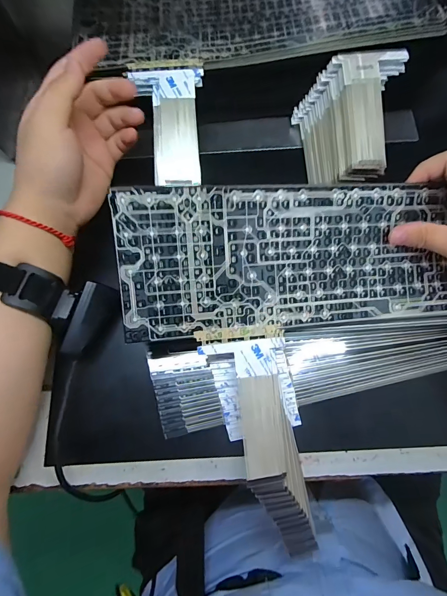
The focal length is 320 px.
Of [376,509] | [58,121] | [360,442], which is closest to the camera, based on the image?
[58,121]

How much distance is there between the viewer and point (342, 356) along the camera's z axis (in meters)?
0.29

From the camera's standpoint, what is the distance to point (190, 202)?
250 mm

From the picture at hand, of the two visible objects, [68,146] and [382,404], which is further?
[382,404]

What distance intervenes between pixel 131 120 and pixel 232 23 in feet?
0.54

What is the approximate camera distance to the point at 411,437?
0.28m

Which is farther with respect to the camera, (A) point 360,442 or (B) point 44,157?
(A) point 360,442

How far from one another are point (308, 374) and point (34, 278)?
0.25 metres

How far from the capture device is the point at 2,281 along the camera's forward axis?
26.0cm

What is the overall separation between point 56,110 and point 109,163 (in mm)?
71

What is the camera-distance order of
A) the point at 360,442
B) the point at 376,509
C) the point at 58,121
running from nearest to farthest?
the point at 58,121 < the point at 360,442 < the point at 376,509

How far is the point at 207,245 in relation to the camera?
0.26 metres

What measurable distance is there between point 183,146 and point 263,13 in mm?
175

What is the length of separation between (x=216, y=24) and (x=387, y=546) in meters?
0.61

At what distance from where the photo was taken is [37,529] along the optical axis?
455 millimetres

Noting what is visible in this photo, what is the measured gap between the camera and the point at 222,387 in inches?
11.36

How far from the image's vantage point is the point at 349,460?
28.4cm

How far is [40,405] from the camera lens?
0.31 metres

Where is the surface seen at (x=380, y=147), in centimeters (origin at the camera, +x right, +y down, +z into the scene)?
(15.0, -14.3, 29.4)

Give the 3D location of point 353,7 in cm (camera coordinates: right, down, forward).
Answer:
(13.2, -29.3, 31.2)

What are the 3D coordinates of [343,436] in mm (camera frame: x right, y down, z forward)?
(111, 128, 291)

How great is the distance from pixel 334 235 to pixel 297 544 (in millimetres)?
269
